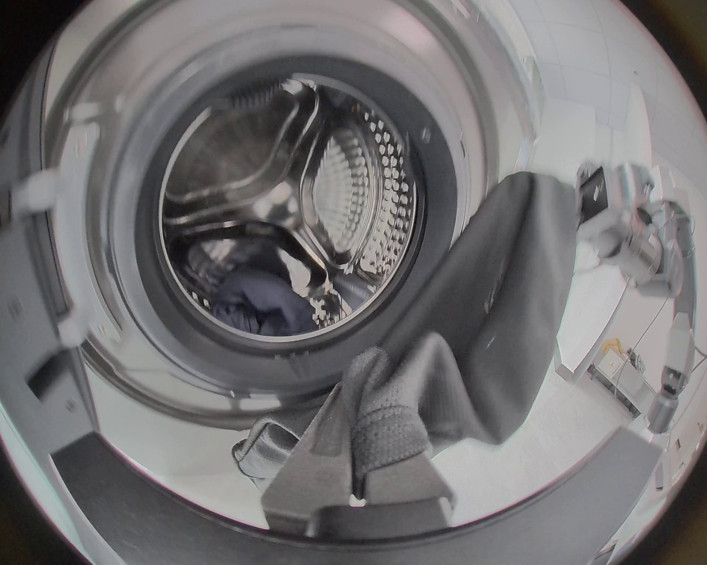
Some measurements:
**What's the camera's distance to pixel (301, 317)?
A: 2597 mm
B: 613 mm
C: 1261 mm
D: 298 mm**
D: 298 mm

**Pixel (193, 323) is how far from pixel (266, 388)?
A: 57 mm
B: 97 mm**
B: 97 mm

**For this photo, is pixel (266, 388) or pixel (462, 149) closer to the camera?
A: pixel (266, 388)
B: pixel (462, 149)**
B: pixel (462, 149)

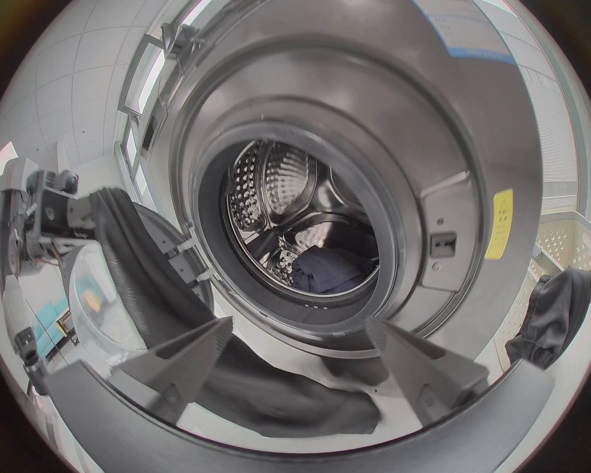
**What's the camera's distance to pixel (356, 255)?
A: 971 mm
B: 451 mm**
B: 451 mm

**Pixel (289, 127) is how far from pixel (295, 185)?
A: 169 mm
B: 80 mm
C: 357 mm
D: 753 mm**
C: 357 mm

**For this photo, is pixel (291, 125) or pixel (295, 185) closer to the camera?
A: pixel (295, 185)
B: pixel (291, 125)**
B: pixel (291, 125)

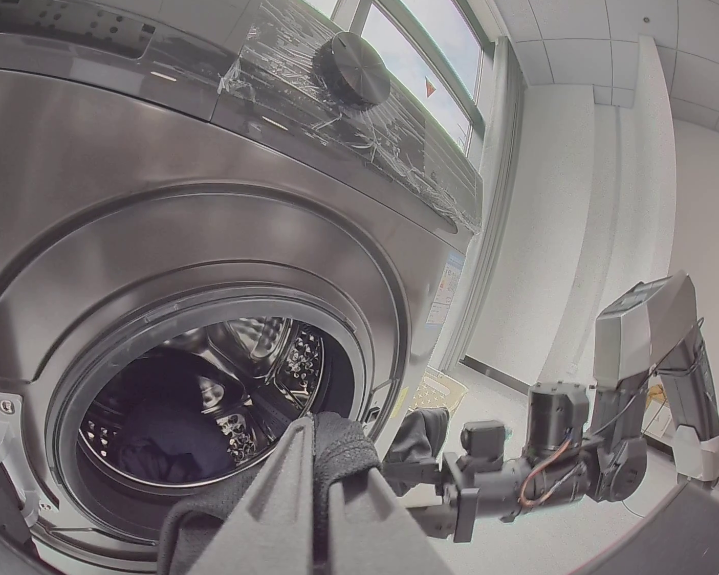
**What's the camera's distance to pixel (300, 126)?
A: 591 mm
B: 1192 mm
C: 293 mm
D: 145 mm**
D: 145 mm

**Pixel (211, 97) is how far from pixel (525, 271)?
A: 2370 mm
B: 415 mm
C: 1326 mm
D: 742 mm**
A: 2370 mm

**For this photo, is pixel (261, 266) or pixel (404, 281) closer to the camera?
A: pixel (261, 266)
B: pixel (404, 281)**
A: pixel (261, 266)

